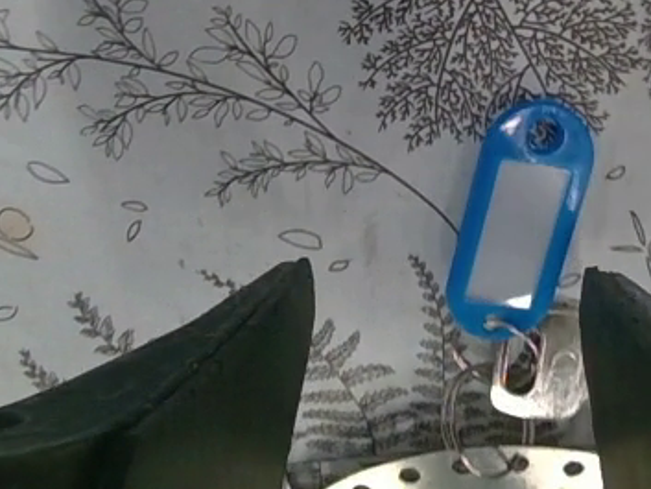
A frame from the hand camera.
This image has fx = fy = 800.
How far into the scene is the blue-tagged key at <519, 214>, counting from the camera? Reply in plain English. Answer: The blue-tagged key at <519, 214> appears at a camera distance of 15.0 cm.
What's the distance to the spot at <94, 143> from the camera position? Reply in plain English. Answer: The spot at <94, 143> appears at a camera distance of 16.2 cm.
Which is the far one, the spot at <98, 434> or the spot at <115, 298>? Reply in plain English. Answer: From the camera's viewpoint, the farther of the spot at <98, 434> and the spot at <115, 298> is the spot at <115, 298>.
Looking at this photo, what's the depth of the spot at <556, 401>? Reply in plain English. Answer: Relative to the camera, the spot at <556, 401> sits at a depth of 16.6 cm.
